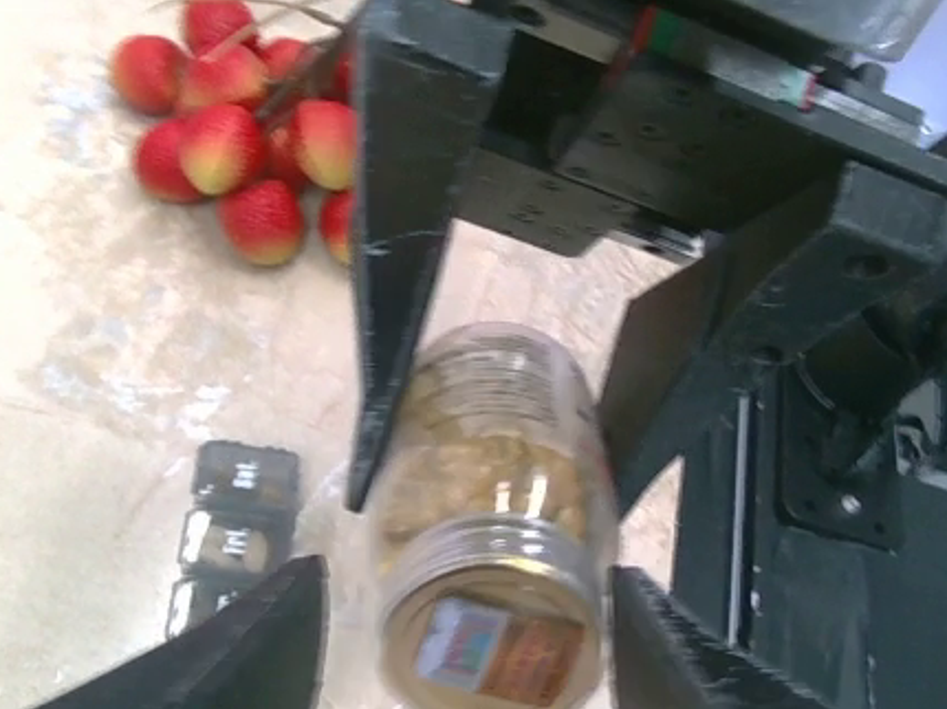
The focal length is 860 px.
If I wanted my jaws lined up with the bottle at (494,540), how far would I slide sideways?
Right: 0.5 centimetres.

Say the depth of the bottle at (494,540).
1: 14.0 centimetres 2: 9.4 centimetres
1

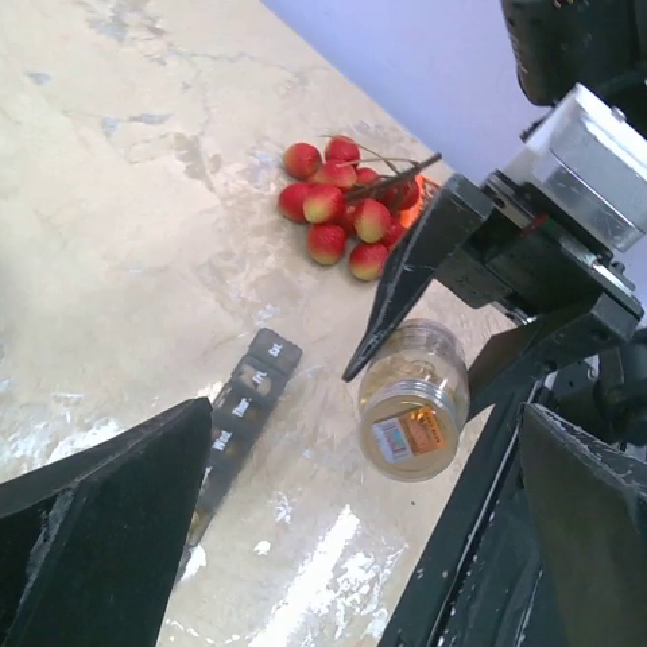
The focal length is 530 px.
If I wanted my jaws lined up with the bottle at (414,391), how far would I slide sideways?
Right: 1.7 centimetres.

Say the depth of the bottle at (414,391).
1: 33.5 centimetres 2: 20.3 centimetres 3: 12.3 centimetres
2

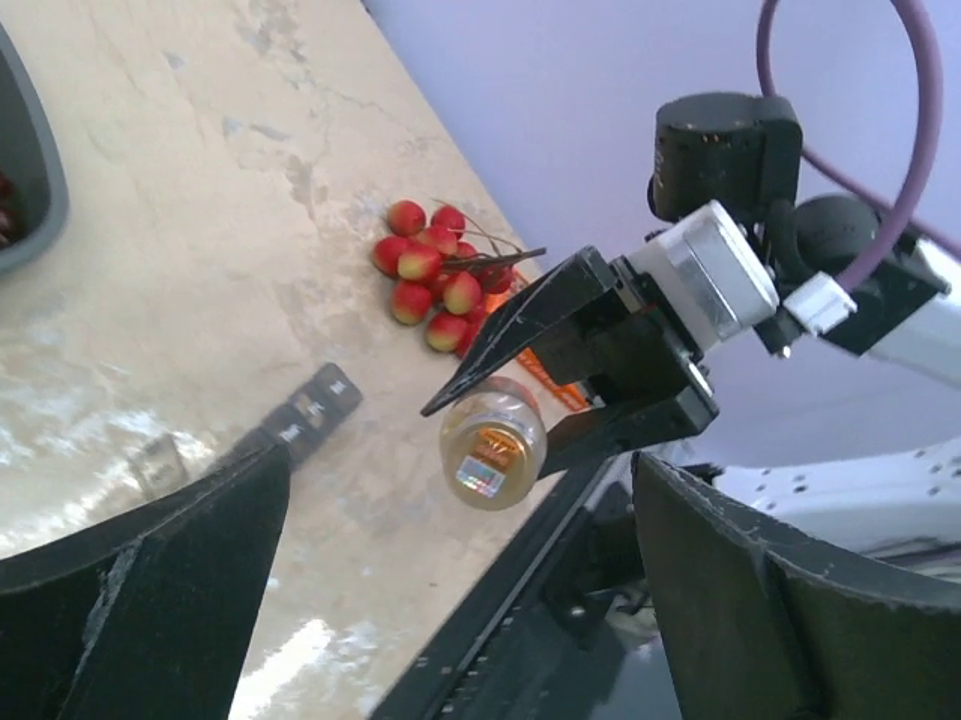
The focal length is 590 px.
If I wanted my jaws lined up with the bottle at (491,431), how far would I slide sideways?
Right: 0.9 centimetres.

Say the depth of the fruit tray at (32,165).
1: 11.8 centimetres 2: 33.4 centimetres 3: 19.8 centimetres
2

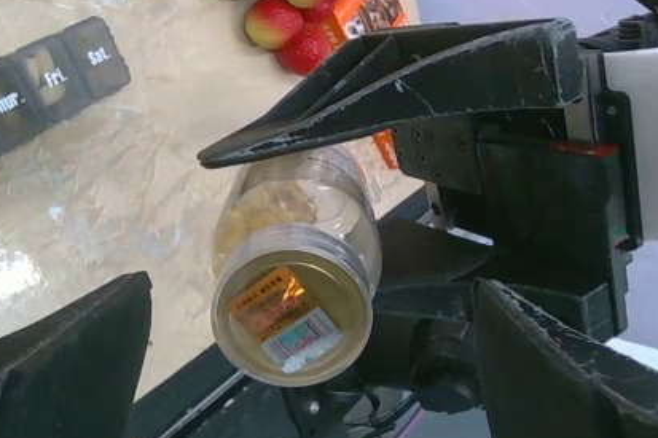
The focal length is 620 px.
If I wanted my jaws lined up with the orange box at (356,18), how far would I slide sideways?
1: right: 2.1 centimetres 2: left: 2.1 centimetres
1

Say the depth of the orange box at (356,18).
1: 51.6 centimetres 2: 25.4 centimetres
1

